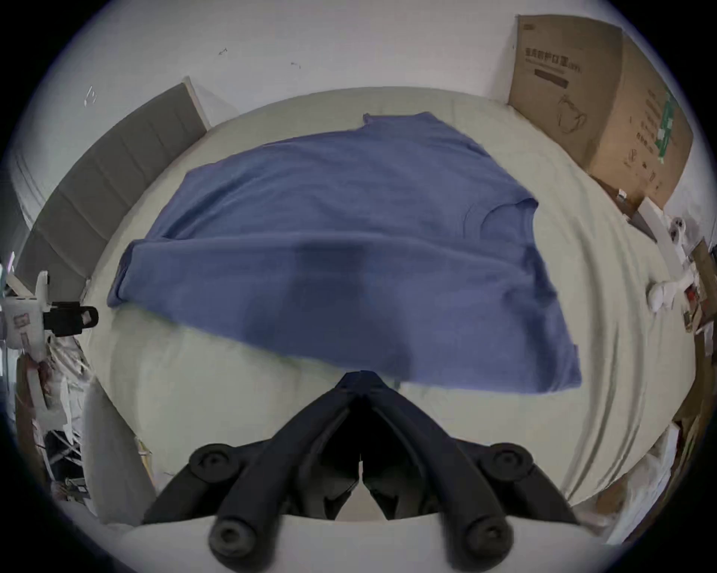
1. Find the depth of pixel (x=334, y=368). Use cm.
15.5 cm
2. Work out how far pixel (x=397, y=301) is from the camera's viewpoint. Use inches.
6.3 in
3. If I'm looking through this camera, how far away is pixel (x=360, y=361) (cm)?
14.7 cm
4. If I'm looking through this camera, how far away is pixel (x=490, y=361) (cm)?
12.8 cm
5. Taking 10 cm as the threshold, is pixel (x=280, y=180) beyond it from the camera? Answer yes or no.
yes
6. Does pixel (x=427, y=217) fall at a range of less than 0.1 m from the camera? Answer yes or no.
no
